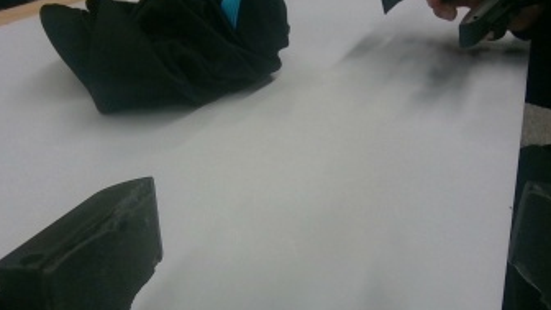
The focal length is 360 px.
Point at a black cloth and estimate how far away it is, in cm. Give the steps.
Pixel: (163, 51)
Edges: (60, 53), (287, 35)
Span in the image = sqrt((287 - 60)**2 + (53 - 35)**2) = 228 px
True span ~ 16.8 cm
Depth = focal length * true span / span in the image = 360 * 16.8 / 228 = 26.5 cm
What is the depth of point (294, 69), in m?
0.34
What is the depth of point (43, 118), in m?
0.26
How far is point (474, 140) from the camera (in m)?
0.28
